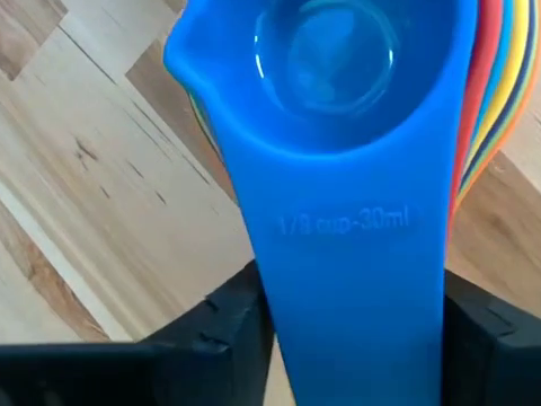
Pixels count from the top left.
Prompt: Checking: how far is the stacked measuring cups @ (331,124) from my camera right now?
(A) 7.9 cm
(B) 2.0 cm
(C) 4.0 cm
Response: A

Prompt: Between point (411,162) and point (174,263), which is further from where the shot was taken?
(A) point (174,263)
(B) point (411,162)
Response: A

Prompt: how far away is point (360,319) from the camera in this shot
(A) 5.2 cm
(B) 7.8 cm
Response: B

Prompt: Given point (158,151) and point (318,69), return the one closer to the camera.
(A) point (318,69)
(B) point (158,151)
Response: A

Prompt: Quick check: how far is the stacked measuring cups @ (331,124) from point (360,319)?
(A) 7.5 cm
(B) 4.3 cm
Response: B

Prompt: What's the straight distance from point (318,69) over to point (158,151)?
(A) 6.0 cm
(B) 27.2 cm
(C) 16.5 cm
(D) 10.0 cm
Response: D

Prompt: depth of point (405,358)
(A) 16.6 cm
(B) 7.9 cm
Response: B

